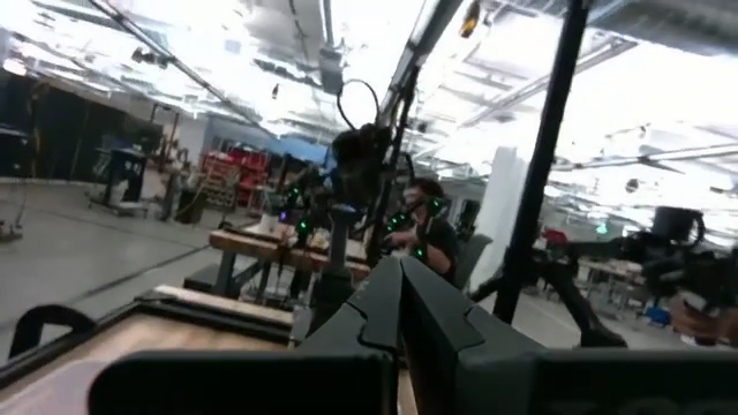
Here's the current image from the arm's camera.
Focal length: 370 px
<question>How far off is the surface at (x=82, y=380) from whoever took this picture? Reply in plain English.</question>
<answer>Approximately 0.4 m.</answer>
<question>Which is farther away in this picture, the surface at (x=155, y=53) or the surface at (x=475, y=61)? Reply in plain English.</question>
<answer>The more distant is the surface at (x=155, y=53).</answer>
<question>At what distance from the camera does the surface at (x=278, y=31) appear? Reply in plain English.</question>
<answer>About 4.5 m.</answer>
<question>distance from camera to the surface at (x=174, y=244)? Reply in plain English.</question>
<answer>The depth is 4.5 m.</answer>
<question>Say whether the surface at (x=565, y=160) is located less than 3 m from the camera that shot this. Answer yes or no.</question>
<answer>no</answer>
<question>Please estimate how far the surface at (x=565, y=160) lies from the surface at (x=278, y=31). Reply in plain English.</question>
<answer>4.0 m</answer>
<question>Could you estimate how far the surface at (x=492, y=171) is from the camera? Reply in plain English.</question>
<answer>It's roughly 4.6 m from the lens.</answer>
